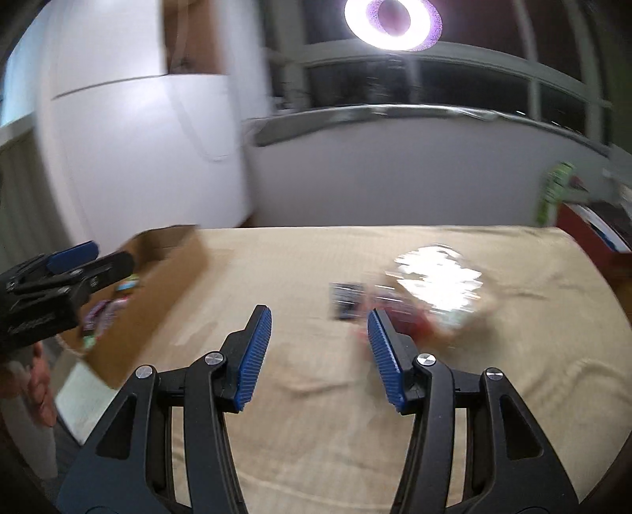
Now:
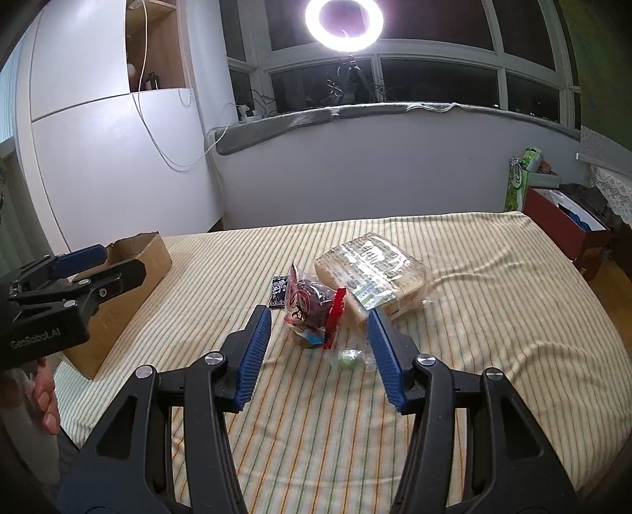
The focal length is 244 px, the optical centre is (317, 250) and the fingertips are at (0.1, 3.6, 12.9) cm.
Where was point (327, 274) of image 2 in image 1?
[400, 286]
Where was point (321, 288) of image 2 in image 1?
[402, 302]
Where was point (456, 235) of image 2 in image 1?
[510, 250]
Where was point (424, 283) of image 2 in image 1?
[498, 300]
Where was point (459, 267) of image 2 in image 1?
[514, 283]
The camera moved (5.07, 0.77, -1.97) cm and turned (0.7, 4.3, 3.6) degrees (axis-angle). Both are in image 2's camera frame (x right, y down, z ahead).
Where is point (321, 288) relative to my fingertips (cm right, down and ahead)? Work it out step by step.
Match in image 1: (402, 302)
Lens distortion: too large to triangulate
Depth by eye ~ 20.6 cm
Right of the camera = (x - centre x) * depth / focal length = (321 - 317) * 20.6 / 244 = 0.3 cm
Down from the camera = (y - centre y) * depth / focal length = (288 - 250) * 20.6 / 244 = 3.2 cm
Offset = (right, down, depth) - fingertips = (0.3, 3.2, 20.6) - (0.1, 3.6, 12.9) = (0.2, -0.4, 7.7) cm
Between the fingers? no
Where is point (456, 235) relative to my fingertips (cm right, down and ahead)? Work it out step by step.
Match in image 1: (510, 250)
Lens distortion: too large to triangulate
Depth by eye ~ 29.9 cm
Right of the camera ~ 19.3 cm
Down from the camera ~ -2.1 cm
Offset = (right, down, depth) - fingertips = (19.3, -2.1, 29.9) - (0.1, 3.6, 12.9) = (19.2, -5.7, 17.0) cm
Between the fingers? no
